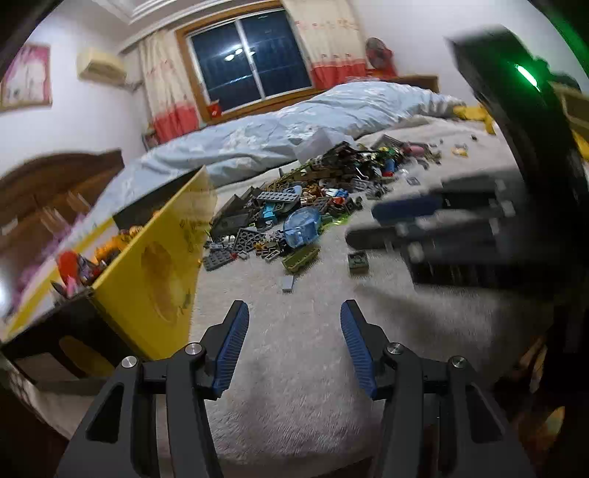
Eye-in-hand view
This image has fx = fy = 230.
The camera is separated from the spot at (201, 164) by 68.2cm.
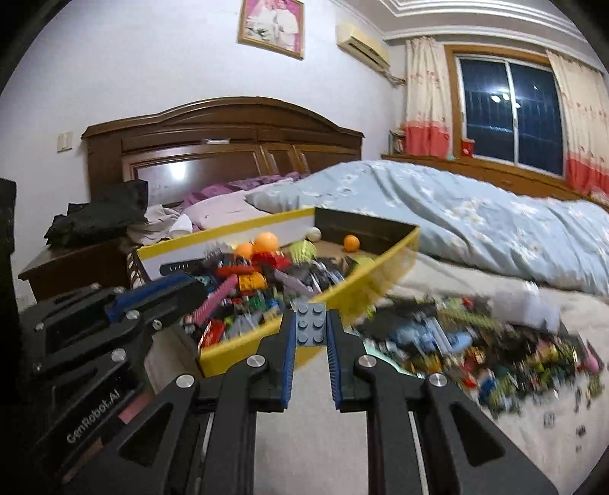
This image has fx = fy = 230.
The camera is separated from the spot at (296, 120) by 139.7cm.
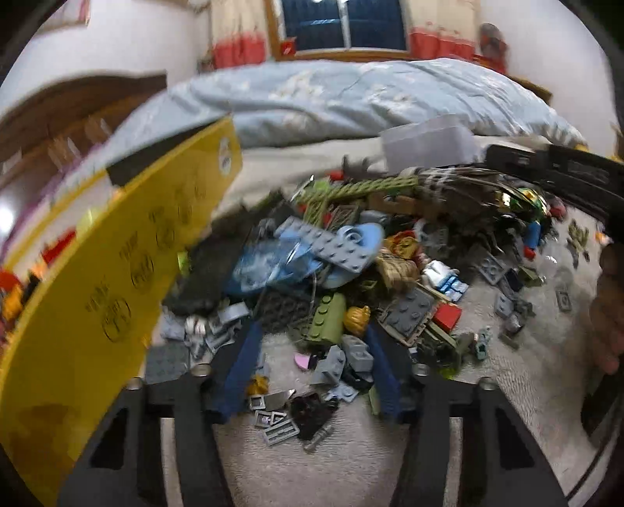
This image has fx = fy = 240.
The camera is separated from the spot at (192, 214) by 20.2cm.
